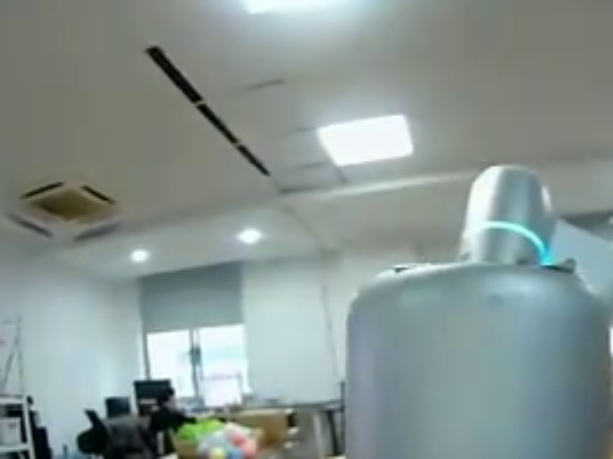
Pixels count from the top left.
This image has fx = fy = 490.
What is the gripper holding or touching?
Nothing that can be seen

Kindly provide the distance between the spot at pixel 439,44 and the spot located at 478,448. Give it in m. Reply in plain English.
The direct distance between the spot at pixel 439,44 and the spot located at 478,448 works out to 2.63 m.

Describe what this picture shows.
A tilted, blurry view of a white-walled room with ceiling lights, a window and cluttered desks at the back, and a large silver-grey rounded object with a glowing blue ring on the right.

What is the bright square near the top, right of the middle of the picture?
A ceiling light panel

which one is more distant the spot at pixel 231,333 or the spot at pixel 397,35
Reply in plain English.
Checking the spot at pixel 231,333 against the spot at pixel 397,35, the farther from the camera turns out to be the spot at pixel 231,333.

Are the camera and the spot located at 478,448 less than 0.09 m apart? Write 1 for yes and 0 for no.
1

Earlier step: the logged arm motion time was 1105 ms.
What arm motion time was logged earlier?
1105 ms

